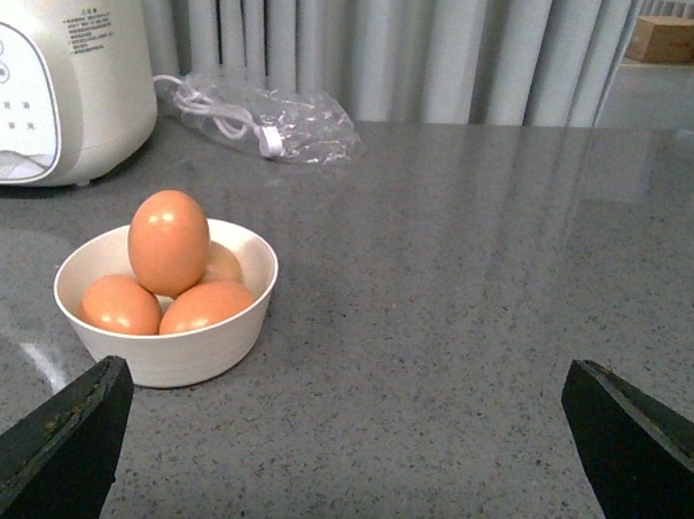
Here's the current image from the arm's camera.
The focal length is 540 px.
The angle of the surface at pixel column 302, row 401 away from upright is 90°.
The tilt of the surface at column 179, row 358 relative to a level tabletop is 74°.
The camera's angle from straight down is 59°.
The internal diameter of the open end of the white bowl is 11.2 centimeters.
